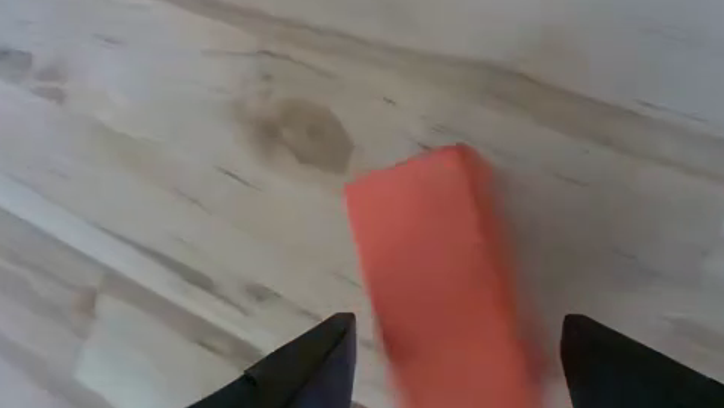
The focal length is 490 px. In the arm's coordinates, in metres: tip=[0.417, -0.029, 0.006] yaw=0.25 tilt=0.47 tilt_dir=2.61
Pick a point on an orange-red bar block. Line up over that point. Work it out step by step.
Orange-red bar block: at (443, 301)
Going straight down, the gripper lands at: (468, 339)
Gap right in the picture ≈ -0.003 m
Gap up in the picture ≈ 0.010 m
Picture right, in the arm's axes = (cos(yaw), sin(yaw)) = (cos(0.25), sin(0.25)) = (0.969, 0.247)
Picture up, in the arm's axes = (-sin(yaw), cos(yaw)) = (-0.247, 0.969)
Move = gap right × picture right + gap up × picture up = -0.003 × (0.969, 0.247) + 0.010 × (-0.247, 0.969) = (-0.005, 0.009) m
Goal = tip + move = (0.417, -0.029) + (-0.005, 0.009) = (0.412, -0.020) m
Distance to move = √((-0.005)² + 0.009²) = 0.010 m
Lined up already (within 0.02 m)? 0.010 < 0.02, so yes
